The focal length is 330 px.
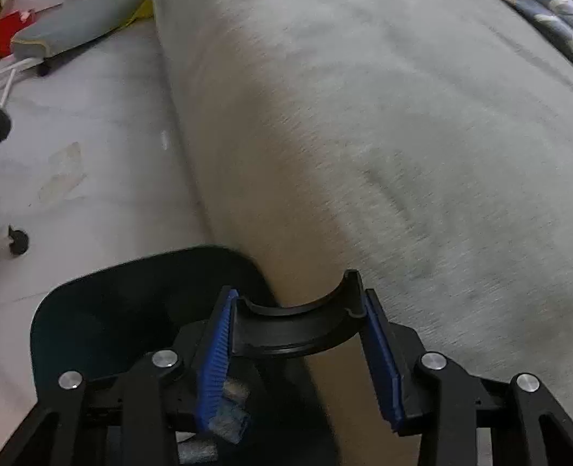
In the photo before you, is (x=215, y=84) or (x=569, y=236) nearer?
(x=569, y=236)

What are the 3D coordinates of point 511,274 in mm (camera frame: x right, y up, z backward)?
(99, -20, -122)

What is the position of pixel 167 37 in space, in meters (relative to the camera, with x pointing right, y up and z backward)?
(-0.255, 0.404, -0.577)

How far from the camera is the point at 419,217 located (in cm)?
14.3

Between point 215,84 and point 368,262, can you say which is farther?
point 215,84

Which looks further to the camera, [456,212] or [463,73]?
[463,73]

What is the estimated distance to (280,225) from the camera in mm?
209

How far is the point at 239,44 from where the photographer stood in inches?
9.75

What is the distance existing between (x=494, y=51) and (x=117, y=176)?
683 mm

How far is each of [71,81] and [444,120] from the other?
1.017 metres

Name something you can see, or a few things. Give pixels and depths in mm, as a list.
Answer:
- grey cushion (78, 26): 764 mm
- dark teal bin (95, 319): 290 mm

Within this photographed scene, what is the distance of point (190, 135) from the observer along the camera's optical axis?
1.514ft

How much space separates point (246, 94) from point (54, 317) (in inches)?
9.96

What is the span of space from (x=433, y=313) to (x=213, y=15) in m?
0.352

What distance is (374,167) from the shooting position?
0.524 feet

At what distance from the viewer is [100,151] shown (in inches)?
25.77

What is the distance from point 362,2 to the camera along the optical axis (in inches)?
9.61

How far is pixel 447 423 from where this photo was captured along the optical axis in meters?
0.056
